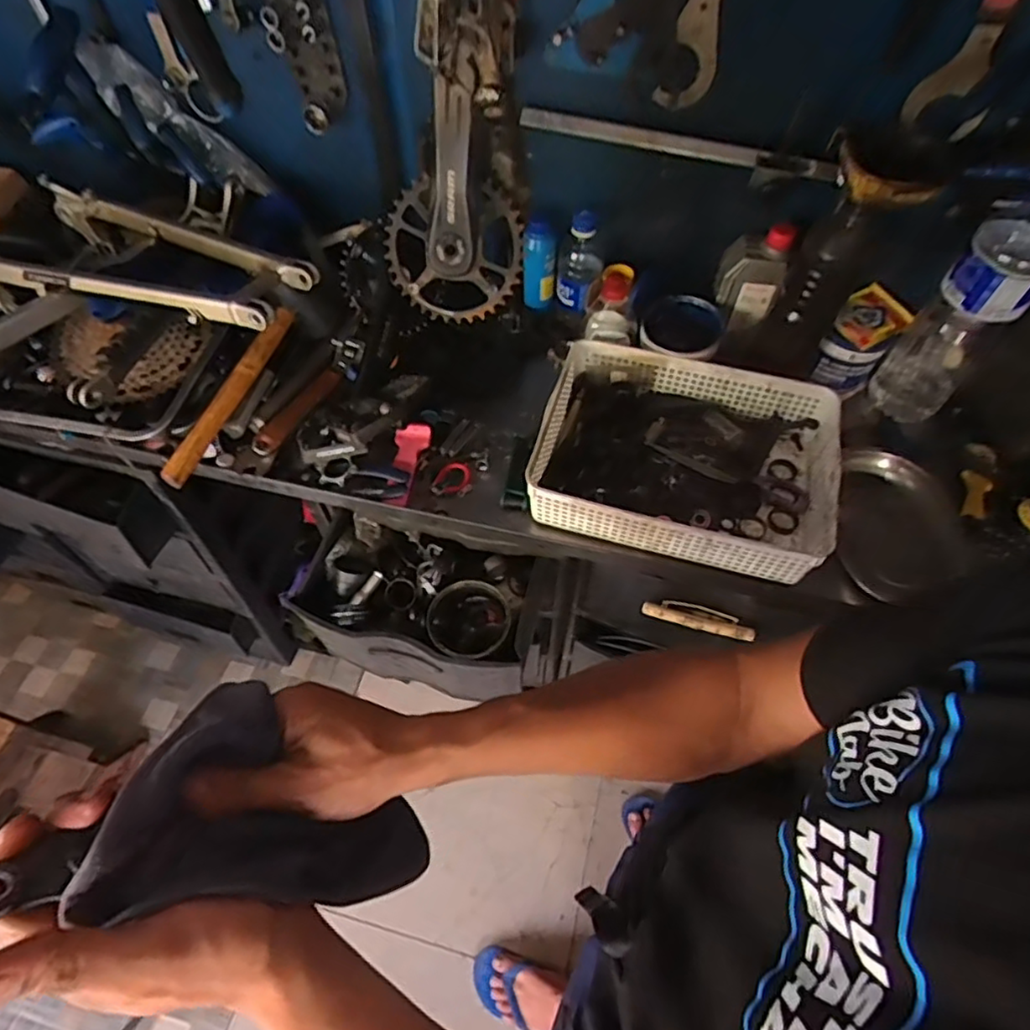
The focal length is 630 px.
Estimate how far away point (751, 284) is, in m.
0.79
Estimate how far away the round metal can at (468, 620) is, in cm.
79.2
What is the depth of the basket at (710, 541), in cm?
76.3
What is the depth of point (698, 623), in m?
0.81
